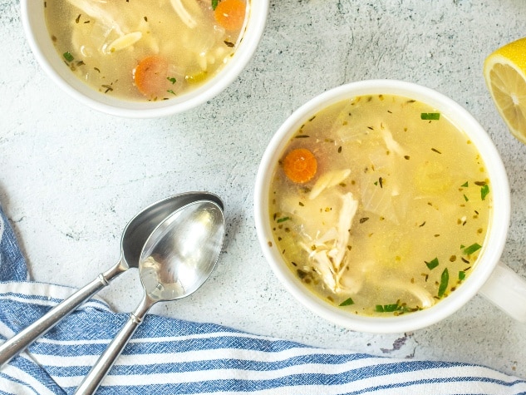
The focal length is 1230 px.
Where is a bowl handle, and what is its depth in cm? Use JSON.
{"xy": [513, 293], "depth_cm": 58.1}
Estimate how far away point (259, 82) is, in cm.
64.9
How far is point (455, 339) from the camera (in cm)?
64.3
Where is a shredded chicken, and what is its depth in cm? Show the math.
Position in the image: (334, 247)
Endpoints: (325, 284), (348, 192)
Size in pixels = √((348 − 325)² + (284 − 192)²) = 95 px
True size ≈ 4.7 cm
Depth = focal length × true size / size in pixels = 1230 × 4.7 / 95 = 60.9 cm
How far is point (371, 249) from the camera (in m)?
0.599
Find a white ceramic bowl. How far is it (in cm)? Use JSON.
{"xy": [492, 250], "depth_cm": 58.5}
